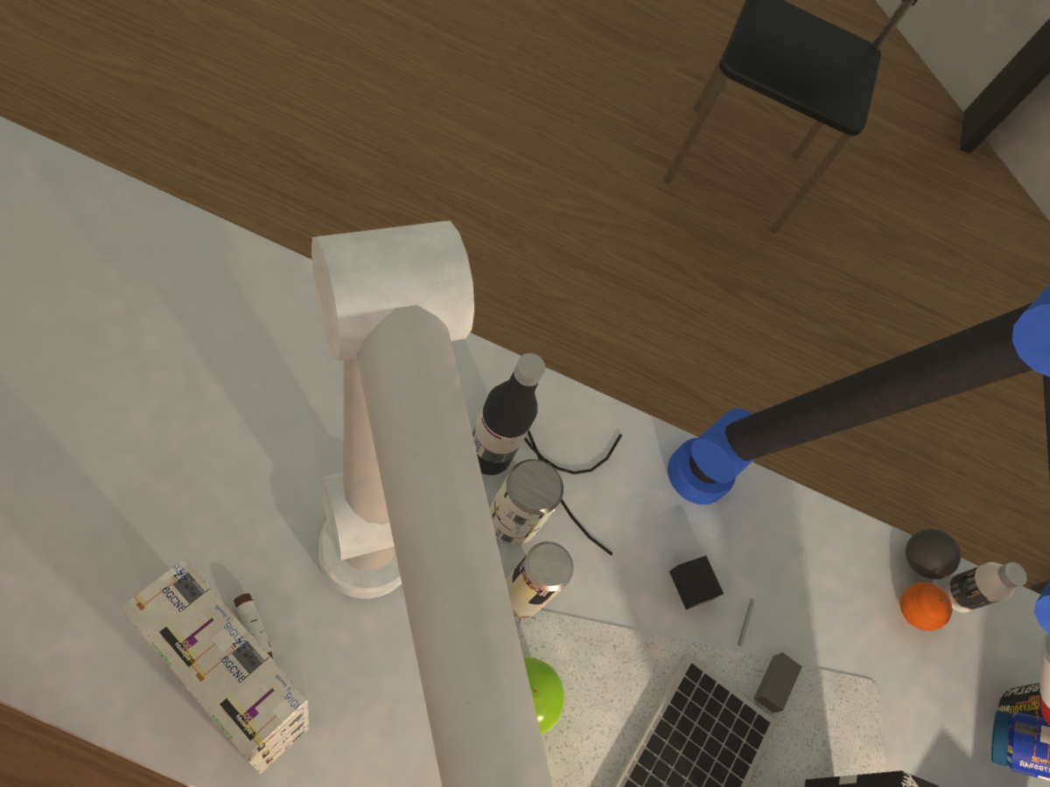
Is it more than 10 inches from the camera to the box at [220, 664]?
yep

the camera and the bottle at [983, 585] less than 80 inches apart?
yep

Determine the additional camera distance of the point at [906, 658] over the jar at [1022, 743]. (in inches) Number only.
7.1

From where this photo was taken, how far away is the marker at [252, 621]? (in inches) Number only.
34.1

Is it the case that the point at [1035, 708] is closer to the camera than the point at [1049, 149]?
yep

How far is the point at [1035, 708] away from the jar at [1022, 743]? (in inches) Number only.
5.7

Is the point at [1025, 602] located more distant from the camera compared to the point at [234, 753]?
yep

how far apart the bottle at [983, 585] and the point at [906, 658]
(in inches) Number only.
5.3

